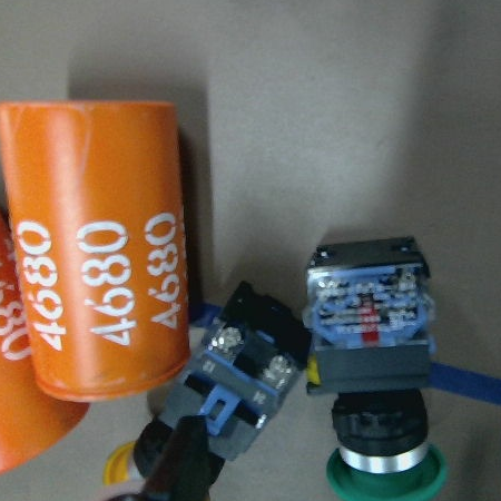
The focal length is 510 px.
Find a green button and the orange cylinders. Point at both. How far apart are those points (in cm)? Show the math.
Green button: at (370, 325), depth ≈ 14.5 cm
Orange cylinders: at (99, 247), depth ≈ 13.2 cm
Gap in the image plane ≈ 7.4 cm
Depth gap = 14.5 − 13.2 = 1.3 cm
Straight-line distance = √(gap in the image plane² + depth gap²) = √(7.4² + 1.3²) = 7.5 cm
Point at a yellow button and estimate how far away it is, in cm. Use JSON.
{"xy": [238, 370], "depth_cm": 14.6}
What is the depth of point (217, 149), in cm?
16.6
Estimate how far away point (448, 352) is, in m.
0.177
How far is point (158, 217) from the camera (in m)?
0.140
